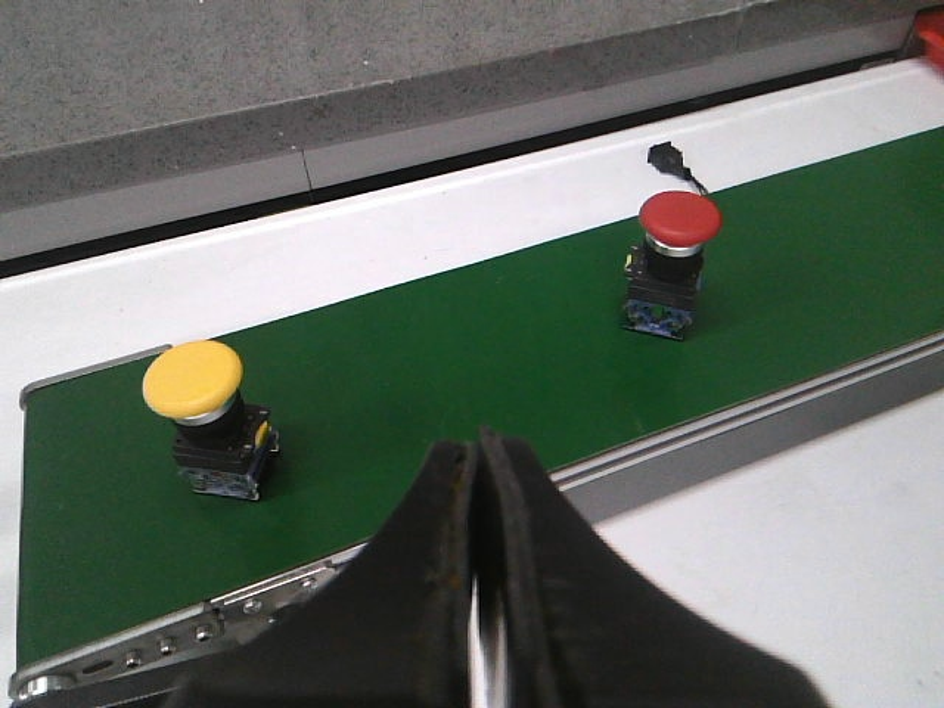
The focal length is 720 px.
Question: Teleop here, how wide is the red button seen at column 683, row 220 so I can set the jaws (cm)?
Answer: It measures about 3.7 centimetres.

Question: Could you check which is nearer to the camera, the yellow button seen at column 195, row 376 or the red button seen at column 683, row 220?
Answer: The yellow button is nearer.

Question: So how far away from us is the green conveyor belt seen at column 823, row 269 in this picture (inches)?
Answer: Roughly 16.6 inches.

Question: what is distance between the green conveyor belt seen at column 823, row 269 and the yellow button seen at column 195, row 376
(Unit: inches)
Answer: Straight line: 13.5 inches.

